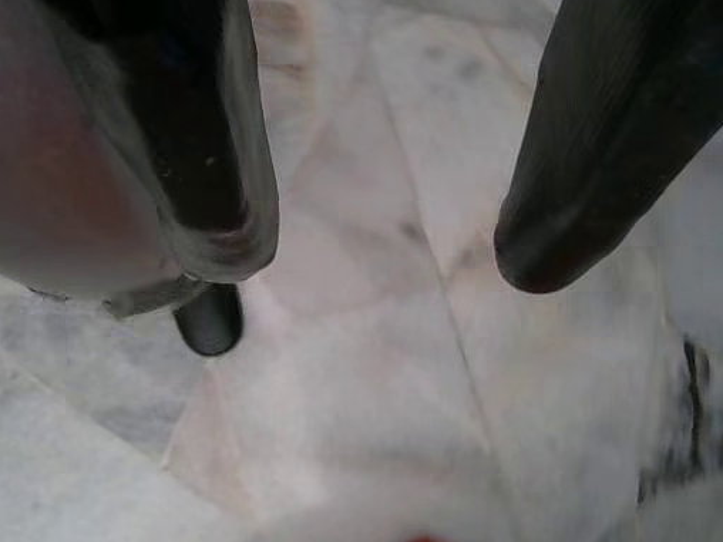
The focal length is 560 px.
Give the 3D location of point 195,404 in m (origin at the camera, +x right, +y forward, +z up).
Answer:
(-0.170, 0.569, -0.137)

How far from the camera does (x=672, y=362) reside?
684 millimetres

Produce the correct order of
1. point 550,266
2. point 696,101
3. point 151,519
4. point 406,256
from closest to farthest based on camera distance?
point 696,101, point 550,266, point 151,519, point 406,256

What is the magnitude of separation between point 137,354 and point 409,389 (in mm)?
288

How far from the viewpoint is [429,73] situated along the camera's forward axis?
2.231ft

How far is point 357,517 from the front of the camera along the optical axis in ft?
1.903

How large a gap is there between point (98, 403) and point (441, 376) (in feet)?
1.178

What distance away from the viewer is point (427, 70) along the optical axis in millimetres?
681

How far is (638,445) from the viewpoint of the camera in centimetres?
65.3

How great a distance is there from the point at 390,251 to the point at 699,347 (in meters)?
0.406

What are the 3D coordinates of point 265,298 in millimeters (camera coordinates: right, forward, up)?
(-104, 603, -29)

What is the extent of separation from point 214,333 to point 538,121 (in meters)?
0.513

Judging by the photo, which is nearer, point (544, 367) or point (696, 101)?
point (696, 101)

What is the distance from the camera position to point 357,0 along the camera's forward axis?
2.232 ft

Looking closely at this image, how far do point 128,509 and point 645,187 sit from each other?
595 mm

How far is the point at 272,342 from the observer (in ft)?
1.954

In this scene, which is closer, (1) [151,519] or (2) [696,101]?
(2) [696,101]

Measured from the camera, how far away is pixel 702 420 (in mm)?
677

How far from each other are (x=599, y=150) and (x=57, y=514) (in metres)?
0.616

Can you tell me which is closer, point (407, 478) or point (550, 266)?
point (550, 266)

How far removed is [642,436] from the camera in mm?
657

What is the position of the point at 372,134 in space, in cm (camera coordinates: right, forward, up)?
(1.2, 65.5, 15.9)

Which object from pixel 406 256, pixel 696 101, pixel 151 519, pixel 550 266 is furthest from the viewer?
pixel 406 256
